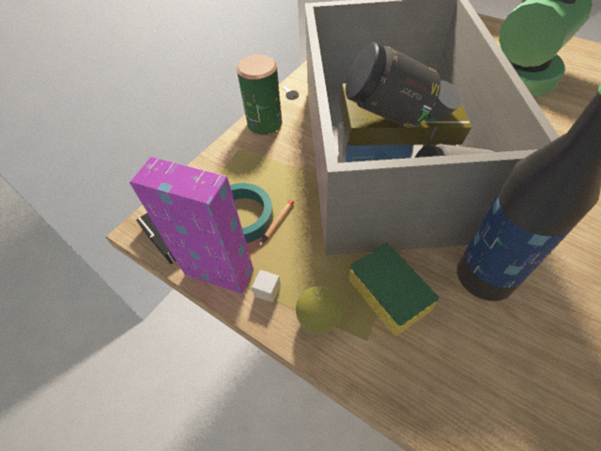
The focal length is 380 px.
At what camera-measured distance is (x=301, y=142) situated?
682 mm

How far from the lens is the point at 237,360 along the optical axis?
1.174 m

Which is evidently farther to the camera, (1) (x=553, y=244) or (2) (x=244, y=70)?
(2) (x=244, y=70)

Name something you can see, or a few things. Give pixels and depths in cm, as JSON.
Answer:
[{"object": "jar", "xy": [392, 85], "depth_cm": 45.2}, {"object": "sponge", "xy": [392, 288], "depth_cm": 46.6}, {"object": "ball", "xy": [318, 309], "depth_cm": 43.8}, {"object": "cylinder", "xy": [446, 101], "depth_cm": 51.5}]

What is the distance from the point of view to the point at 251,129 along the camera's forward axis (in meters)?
0.692

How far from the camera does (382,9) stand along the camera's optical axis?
2.069ft

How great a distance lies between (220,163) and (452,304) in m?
0.430

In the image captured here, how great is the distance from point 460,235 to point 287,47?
98.9 centimetres

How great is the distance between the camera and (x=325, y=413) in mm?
1077

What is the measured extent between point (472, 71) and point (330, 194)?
1.122 feet

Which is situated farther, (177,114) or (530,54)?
(177,114)

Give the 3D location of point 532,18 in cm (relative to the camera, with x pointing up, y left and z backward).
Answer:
(34.8, -39.1, -64.1)

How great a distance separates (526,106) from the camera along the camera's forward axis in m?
0.459

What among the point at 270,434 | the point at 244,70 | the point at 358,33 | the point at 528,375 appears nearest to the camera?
the point at 528,375

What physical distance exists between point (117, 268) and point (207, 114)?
495mm

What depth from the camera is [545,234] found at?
0.370 metres

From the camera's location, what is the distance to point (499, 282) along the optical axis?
454 millimetres

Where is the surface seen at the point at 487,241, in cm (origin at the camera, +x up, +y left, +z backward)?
(-1.7, -21.0, -42.8)
